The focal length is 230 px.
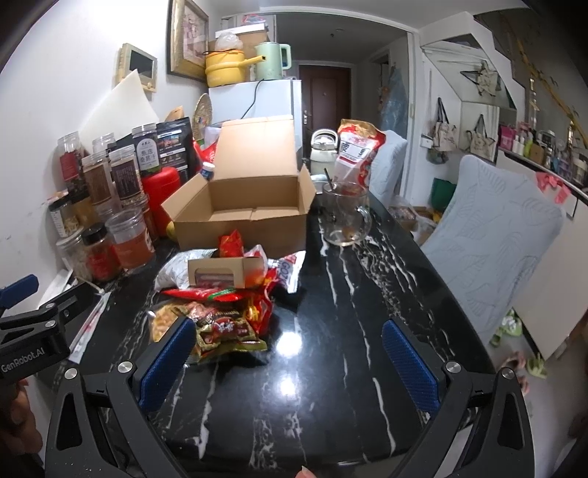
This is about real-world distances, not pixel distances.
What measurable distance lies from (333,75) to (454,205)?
3.671 metres

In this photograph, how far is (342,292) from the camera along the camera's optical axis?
0.333 meters

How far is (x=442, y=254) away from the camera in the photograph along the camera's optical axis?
0.630 metres

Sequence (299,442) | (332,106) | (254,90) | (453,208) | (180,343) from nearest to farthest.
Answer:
(180,343) < (299,442) < (453,208) < (254,90) < (332,106)

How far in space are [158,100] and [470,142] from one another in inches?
104.20

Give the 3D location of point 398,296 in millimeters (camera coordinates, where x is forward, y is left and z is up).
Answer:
(316, -168, -71)

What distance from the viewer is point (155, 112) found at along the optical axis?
0.638m

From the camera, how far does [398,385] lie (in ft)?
0.654

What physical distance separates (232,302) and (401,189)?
7.447 feet

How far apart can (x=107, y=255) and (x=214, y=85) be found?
108.4 centimetres

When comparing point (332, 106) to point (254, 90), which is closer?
point (254, 90)

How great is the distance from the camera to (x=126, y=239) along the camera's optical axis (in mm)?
335

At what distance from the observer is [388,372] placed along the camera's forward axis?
0.710ft

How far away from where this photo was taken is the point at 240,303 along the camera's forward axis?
10.50 inches

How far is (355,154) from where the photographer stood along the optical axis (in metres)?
0.505

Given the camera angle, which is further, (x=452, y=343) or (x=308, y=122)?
(x=308, y=122)

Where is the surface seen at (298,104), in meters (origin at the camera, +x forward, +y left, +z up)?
(1.038, -0.049, 0.792)
